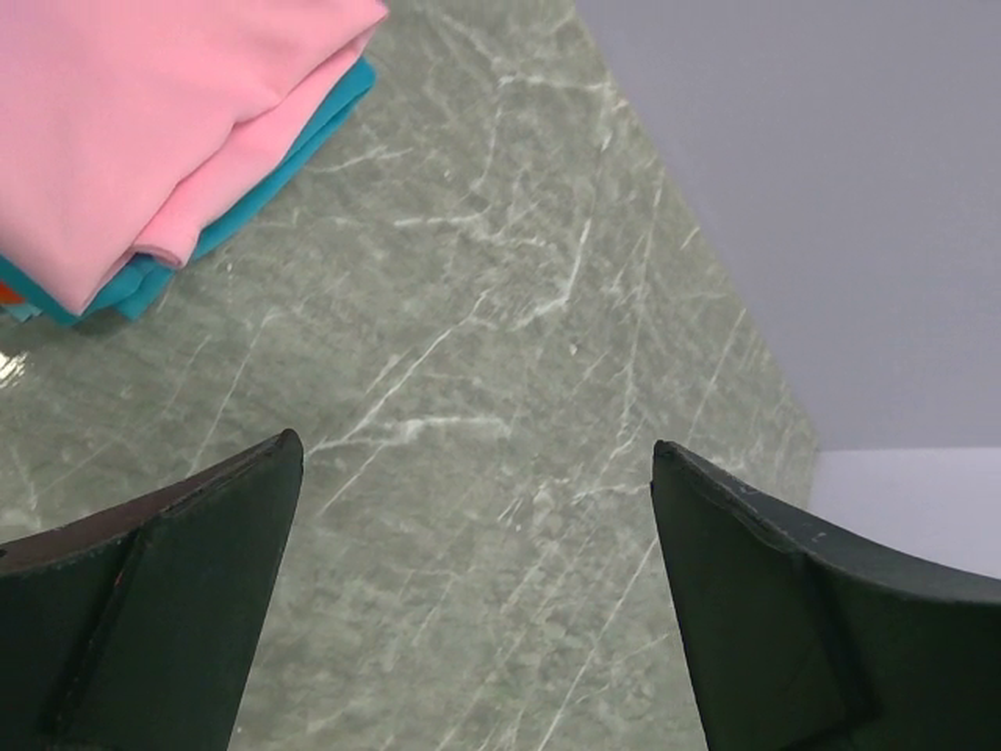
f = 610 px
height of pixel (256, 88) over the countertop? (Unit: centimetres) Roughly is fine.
around 6 centimeters
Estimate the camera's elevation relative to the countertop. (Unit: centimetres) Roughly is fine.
around 30 centimeters
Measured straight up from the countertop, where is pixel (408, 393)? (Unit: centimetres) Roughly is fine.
around 0 centimeters
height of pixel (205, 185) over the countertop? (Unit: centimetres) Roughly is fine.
around 7 centimeters
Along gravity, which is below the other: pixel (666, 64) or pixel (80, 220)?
pixel (666, 64)
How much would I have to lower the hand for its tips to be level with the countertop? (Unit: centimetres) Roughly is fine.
around 20 centimeters
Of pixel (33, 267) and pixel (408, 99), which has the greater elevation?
pixel (33, 267)
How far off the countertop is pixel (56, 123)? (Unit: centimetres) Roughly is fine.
around 7 centimeters
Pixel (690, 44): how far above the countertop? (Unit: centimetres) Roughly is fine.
around 8 centimeters
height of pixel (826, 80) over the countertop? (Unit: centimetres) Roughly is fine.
around 17 centimeters
